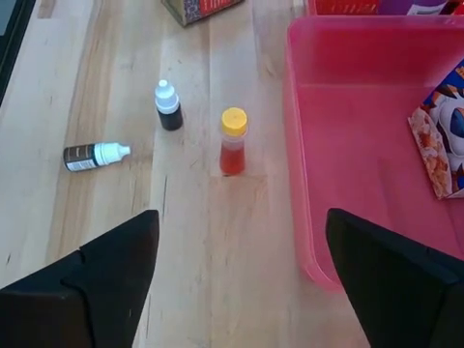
wrist-cam TCP alignment to the smooth pink bin at (x=369, y=63) ... right by 112 millimetres and up by 48 millimetres
in-plane offset from the gripper axis to the white-capped dropper bottle at (x=167, y=98) ... left by 50 millimetres and up by 25 millimetres
the smooth pink bin at (x=369, y=63) distance along gripper axis ... 179 millimetres
the white-capped dropper bottle at (x=167, y=98) forward distance from tips along the gripper's axis ... 139 millimetres
